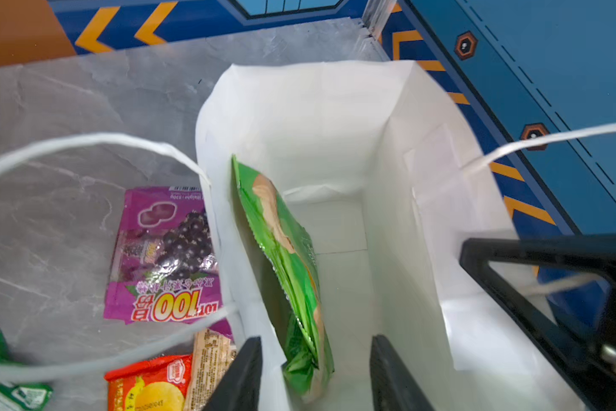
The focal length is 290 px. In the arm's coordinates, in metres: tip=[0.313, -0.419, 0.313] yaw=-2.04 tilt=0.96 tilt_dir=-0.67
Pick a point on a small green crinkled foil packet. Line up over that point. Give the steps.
Small green crinkled foil packet: pixel (283, 239)
Spot straight below the gripper: (248, 347)
Error right in the image ~ 0.004 m
Error up in the image ~ 0.066 m
Image right, in the arm's axes = (cos(yaw), sin(yaw)) = (cos(-2.04), sin(-2.04)) = (-0.452, -0.892)
Image up, in the arm's axes = (-sin(yaw), cos(yaw)) = (0.892, -0.452)
Move = error right * image right + error up * image up = 0.004 * (-0.452, -0.892) + 0.066 * (0.892, -0.452) = (0.057, -0.033) m
Target = tip + move = (0.313, -0.419) + (0.057, -0.033) = (0.370, -0.452) m
Distance to move = sqrt(0.057**2 + (-0.033)**2) = 0.066 m
Already lined up (within 0.02 m)? 0.066 >= 0.02, so no
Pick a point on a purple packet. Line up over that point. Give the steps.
Purple packet: pixel (164, 278)
Spot straight below the gripper: (248, 347)
Error right in the image ~ -0.096 m
Error up in the image ~ 0.061 m
Image right, in the arm's axes = (cos(yaw), sin(yaw)) = (cos(-2.04), sin(-2.04)) = (-0.452, -0.892)
Image up, in the arm's axes = (-sin(yaw), cos(yaw)) = (0.892, -0.452)
Move = error right * image right + error up * image up = -0.096 * (-0.452, -0.892) + 0.061 * (0.892, -0.452) = (0.098, 0.058) m
Target = tip + move = (0.313, -0.419) + (0.098, 0.058) = (0.411, -0.361) m
Distance to move = sqrt(0.098**2 + 0.058**2) = 0.114 m
Already lined up (within 0.02 m)? 0.114 >= 0.02, so no
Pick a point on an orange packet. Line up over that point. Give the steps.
Orange packet: pixel (150, 384)
Spot straight below the gripper: (248, 347)
Error right in the image ~ -0.098 m
Error up in the image ~ -0.032 m
Image right, in the arm's axes = (cos(yaw), sin(yaw)) = (cos(-2.04), sin(-2.04)) = (-0.452, -0.892)
Image up, in the arm's axes = (-sin(yaw), cos(yaw)) = (0.892, -0.452)
Move = error right * image right + error up * image up = -0.098 * (-0.452, -0.892) + (-0.032) * (0.892, -0.452) = (0.016, 0.102) m
Target = tip + move = (0.313, -0.419) + (0.016, 0.102) = (0.329, -0.317) m
Distance to move = sqrt(0.016**2 + 0.102**2) = 0.103 m
Already lined up (within 0.02 m)? 0.103 >= 0.02, so no
